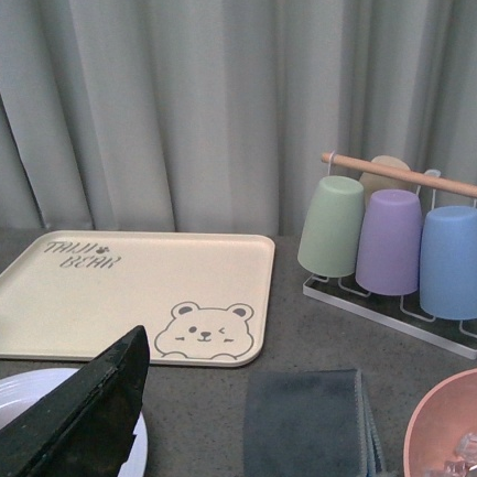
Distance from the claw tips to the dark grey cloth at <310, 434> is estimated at 14 inches.
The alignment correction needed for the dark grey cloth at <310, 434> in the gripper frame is 1 inch right and 11 inches down.
